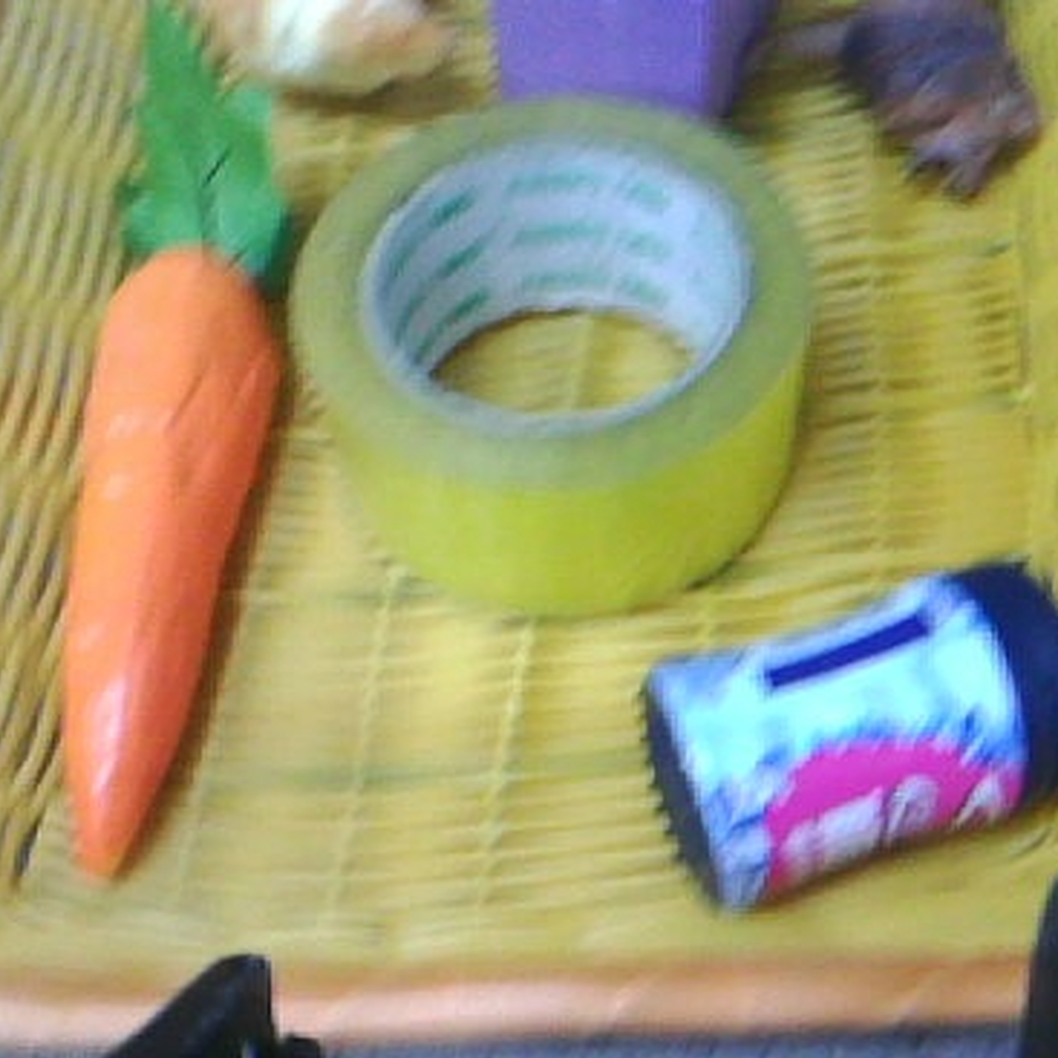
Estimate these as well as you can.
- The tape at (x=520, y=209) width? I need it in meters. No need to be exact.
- The width of the tape at (x=520, y=209) is 0.10 m.
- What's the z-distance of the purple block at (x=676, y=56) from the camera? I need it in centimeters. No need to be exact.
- The distance from the camera to the purple block at (x=676, y=56) is 35 cm.
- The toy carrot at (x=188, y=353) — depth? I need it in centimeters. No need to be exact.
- From where the picture was taken, the toy carrot at (x=188, y=353) is about 32 cm away.
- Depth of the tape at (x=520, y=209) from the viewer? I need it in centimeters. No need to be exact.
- The distance between the lens and the tape at (x=520, y=209) is 34 cm.
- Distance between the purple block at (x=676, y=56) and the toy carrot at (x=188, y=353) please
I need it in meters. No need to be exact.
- Measured point to point, the purple block at (x=676, y=56) and the toy carrot at (x=188, y=353) are 0.14 m apart.
